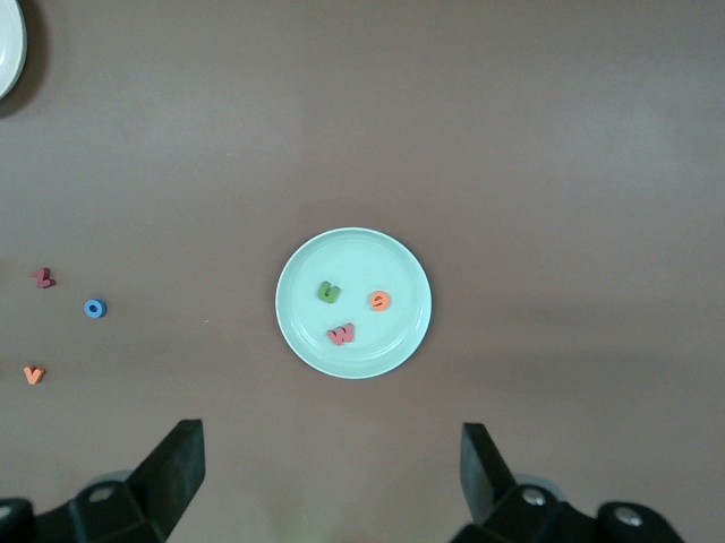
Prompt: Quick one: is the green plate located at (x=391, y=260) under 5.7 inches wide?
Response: No.

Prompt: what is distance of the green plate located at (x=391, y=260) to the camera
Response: Looks like 56.2 centimetres.

